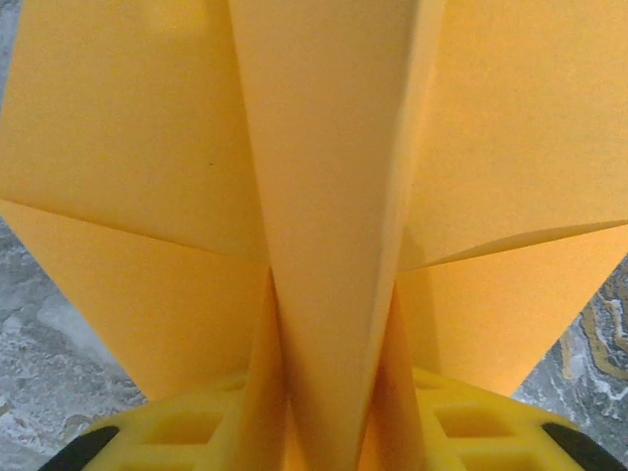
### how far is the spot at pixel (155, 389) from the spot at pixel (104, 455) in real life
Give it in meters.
Around 0.027 m, point to point.

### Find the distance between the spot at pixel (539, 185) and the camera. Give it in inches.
Close to 2.9 in.

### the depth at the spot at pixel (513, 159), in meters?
0.074 m from the camera.

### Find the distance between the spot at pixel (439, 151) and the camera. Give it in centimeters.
That's 7.4 cm.

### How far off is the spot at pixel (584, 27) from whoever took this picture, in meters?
0.071 m or so.

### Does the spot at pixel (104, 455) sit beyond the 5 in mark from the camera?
no

